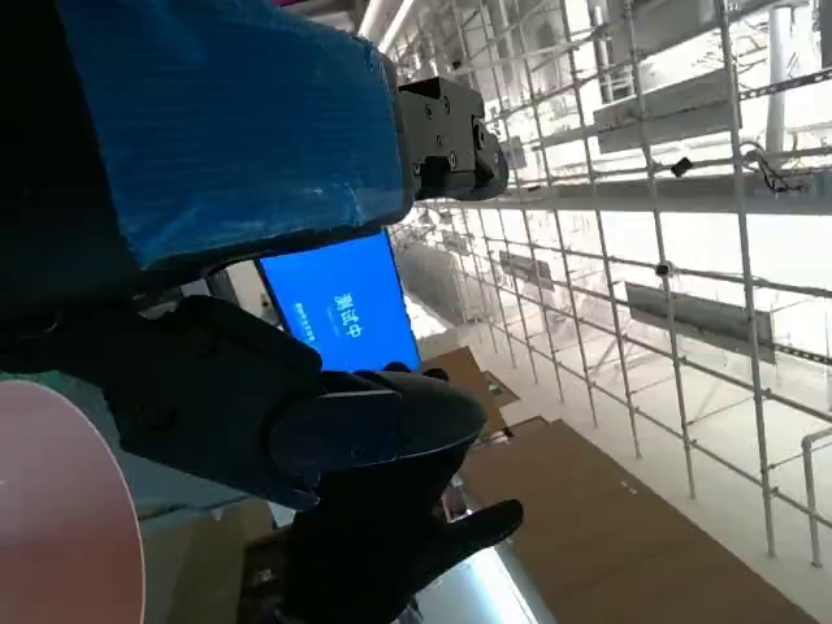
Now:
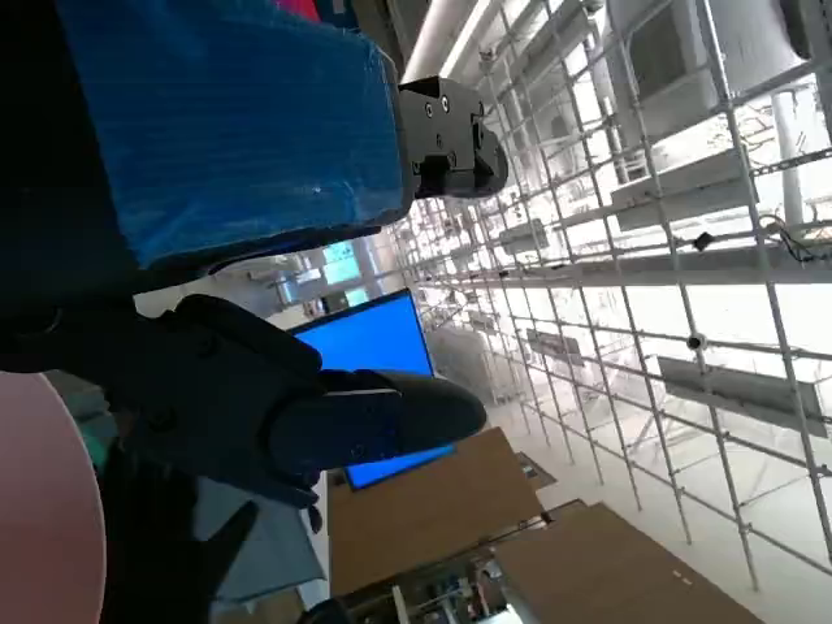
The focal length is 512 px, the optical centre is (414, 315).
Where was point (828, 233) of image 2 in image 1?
[804, 163]
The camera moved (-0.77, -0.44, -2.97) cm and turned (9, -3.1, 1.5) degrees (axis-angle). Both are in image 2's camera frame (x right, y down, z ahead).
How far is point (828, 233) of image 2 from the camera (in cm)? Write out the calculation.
Same point in image 1: (804, 163)
Lens distortion: small
Without the rotation = (804, 163) rotated by (-9, 3.1, -1.5) degrees = (831, 232)
Shift in x = 831 - 828 = 3 px, too small to triangulate
Depth ≈ 225.7 cm
